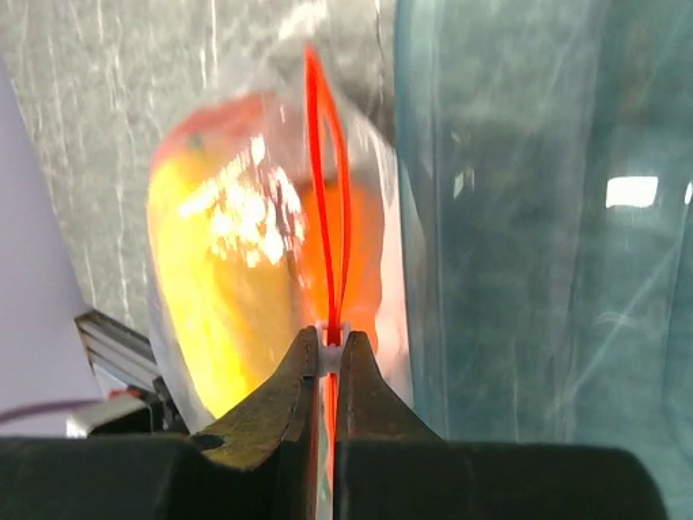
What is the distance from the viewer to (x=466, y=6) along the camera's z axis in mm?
229

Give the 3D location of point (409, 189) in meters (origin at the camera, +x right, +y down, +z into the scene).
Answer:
(0.034, -0.037, 0.284)

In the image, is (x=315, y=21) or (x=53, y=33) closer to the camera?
(x=315, y=21)

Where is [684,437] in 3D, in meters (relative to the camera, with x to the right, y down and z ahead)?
(0.151, 0.080, 0.233)

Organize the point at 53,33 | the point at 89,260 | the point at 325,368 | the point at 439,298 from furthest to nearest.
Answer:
1. the point at 89,260
2. the point at 53,33
3. the point at 439,298
4. the point at 325,368

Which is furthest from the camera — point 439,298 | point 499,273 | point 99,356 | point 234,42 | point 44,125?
point 99,356

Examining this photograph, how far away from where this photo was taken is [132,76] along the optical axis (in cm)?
42.0

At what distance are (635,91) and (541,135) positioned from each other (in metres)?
0.04

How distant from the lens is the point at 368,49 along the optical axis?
0.27 metres

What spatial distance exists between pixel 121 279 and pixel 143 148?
190mm

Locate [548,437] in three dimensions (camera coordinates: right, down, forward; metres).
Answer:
(0.109, 0.096, 0.282)

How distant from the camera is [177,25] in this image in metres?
0.36

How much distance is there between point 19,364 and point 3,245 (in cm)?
15.7

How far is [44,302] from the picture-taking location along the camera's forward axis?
0.68 meters

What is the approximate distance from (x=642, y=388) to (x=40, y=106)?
59.0 cm

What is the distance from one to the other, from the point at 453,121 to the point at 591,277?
96 millimetres

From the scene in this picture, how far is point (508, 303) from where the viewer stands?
0.883 ft

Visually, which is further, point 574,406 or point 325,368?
point 574,406

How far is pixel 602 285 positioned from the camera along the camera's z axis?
0.766 feet

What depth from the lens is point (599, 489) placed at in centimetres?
3.1

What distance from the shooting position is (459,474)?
1.25 inches

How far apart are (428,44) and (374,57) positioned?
0.03 meters

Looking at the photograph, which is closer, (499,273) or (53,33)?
(499,273)
